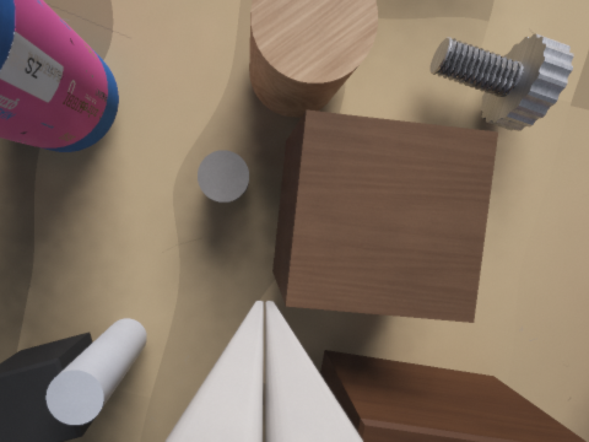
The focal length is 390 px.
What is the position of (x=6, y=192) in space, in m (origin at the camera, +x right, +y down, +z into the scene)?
(-0.134, -0.013, 0.173)

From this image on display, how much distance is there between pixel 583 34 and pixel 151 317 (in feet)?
0.83

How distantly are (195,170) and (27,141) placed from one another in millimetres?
69

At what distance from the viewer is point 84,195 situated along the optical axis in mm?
178

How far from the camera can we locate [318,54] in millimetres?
134

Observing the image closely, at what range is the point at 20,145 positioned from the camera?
0.17 metres

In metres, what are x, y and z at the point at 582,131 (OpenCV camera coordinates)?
(0.142, -0.044, 0.207)

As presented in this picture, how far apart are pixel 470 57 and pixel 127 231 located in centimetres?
17.0

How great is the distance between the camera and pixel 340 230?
0.422ft

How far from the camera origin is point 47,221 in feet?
0.58

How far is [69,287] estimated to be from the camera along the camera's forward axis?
7.04 inches

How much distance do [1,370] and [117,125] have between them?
114 mm

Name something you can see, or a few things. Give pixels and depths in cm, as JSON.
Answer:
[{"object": "cube", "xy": [383, 216], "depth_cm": 13.0}, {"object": "bolt", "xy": [508, 79], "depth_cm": 17.4}, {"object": "block", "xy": [26, 393], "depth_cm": 14.7}, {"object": "cylinder", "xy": [223, 176], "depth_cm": 15.5}]

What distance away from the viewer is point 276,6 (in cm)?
13.2

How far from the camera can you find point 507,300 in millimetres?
206
